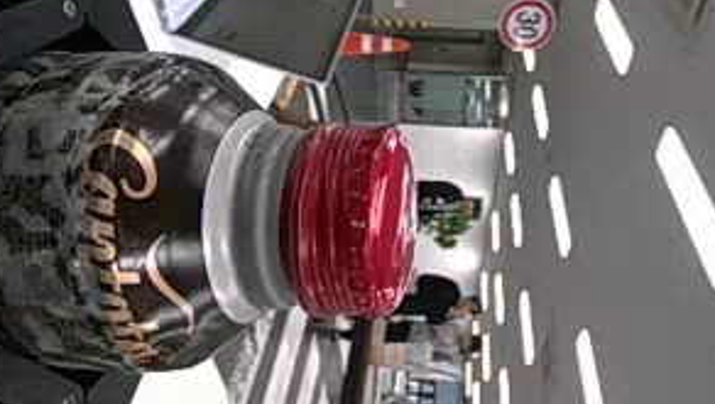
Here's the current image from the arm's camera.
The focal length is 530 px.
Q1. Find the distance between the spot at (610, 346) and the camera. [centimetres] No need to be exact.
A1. ~449 cm

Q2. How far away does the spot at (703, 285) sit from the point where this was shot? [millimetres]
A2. ~2983 mm

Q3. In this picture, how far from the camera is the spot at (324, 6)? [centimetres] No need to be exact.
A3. ~96 cm

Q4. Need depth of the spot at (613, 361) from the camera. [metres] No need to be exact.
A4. ~4.38 m

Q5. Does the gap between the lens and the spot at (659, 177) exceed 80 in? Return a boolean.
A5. true

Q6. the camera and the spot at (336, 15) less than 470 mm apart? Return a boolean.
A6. false

